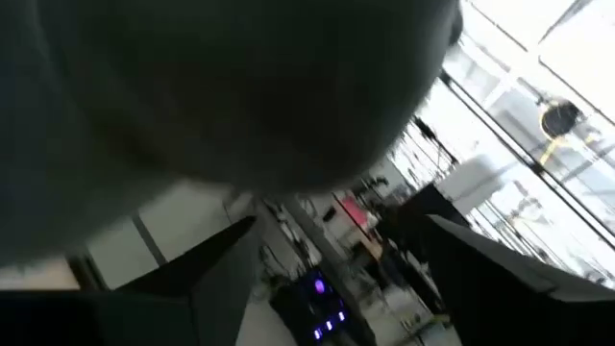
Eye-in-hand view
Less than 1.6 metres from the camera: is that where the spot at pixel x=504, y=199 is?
No
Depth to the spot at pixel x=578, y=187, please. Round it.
3.0 metres
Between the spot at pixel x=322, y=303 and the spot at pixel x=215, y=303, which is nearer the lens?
The spot at pixel x=215, y=303
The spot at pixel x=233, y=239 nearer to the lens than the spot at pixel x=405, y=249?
Yes
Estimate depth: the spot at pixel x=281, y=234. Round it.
2.8 metres
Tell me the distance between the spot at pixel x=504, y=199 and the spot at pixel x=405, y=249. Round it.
1.5 metres
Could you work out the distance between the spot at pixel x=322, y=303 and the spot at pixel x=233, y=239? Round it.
2.4 metres
